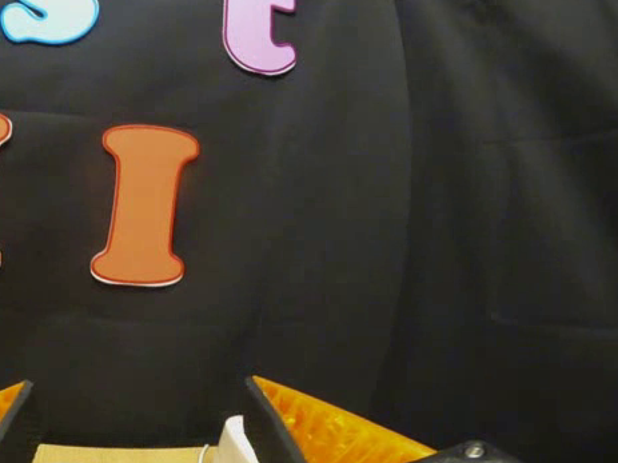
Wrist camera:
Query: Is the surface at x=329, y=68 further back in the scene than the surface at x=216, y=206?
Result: yes
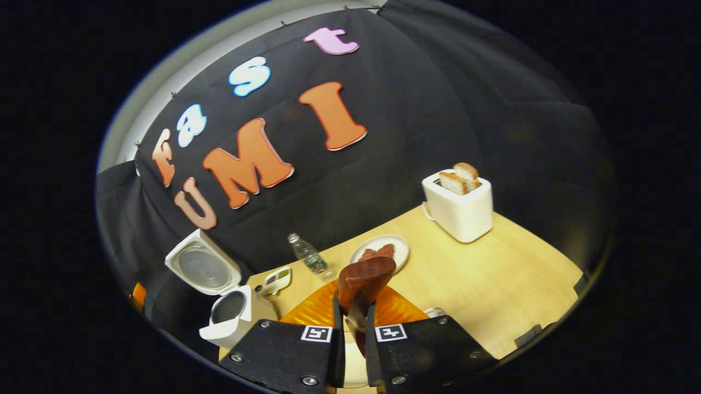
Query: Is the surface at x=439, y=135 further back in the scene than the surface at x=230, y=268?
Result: yes
